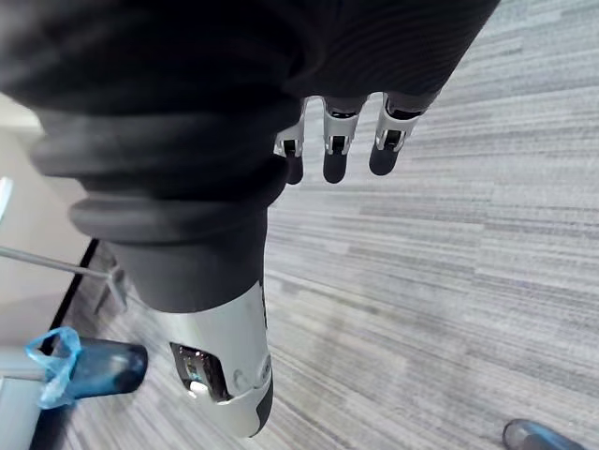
Which has more distance from the camera: the spot at pixel (505, 35) or the spot at pixel (587, 428)?
(A) the spot at pixel (587, 428) (B) the spot at pixel (505, 35)
(B)

Which has more distance from the camera: the spot at pixel (151, 327) or the spot at pixel (468, 182)?
(A) the spot at pixel (151, 327) (B) the spot at pixel (468, 182)
(A)

Which has more distance from the camera: the spot at pixel (440, 394) or the spot at pixel (371, 366)?
(A) the spot at pixel (371, 366) (B) the spot at pixel (440, 394)
(A)

How far is the spot at pixel (439, 318) from me, looking through this camera?
(A) 111.2 cm (B) 204.5 cm (C) 32.9 cm (D) 60.5 cm
(D)

Estimate the real-world distance between the spot at pixel (587, 428) and the spot at pixel (505, 35).
(A) 235.8 cm (B) 147.8 cm (C) 92.6 cm
(C)

